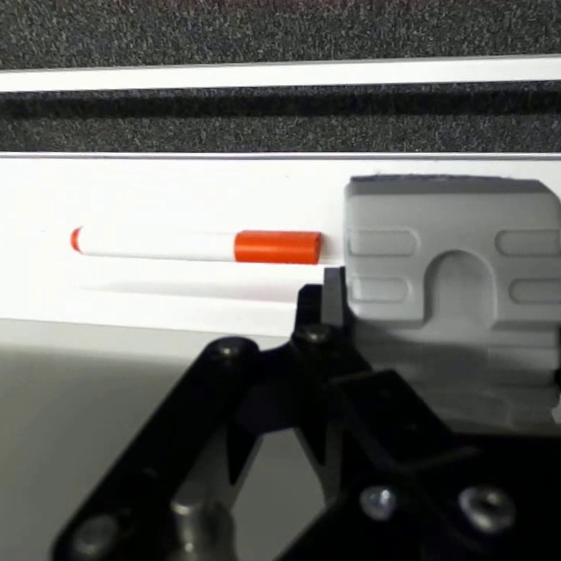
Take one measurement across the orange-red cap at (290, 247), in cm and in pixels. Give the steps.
Real size ≈ 4.5 cm
Opposite edges: (233, 246), (322, 248)
Apparent size = sqrt((322 - 233)^2 + (248 - 246)^2) = 89 px
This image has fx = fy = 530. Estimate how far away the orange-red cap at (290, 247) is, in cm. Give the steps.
Depth = focal length * real size / apparent size = 530 * 4.5 / 89 = 26.8 cm
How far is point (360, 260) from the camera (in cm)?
15.2
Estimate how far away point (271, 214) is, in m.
0.275
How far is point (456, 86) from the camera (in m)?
0.854
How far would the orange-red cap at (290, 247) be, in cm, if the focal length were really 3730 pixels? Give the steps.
Depth = focal length * real size / apparent size = 3730 * 4.5 / 89 = 188.6 cm
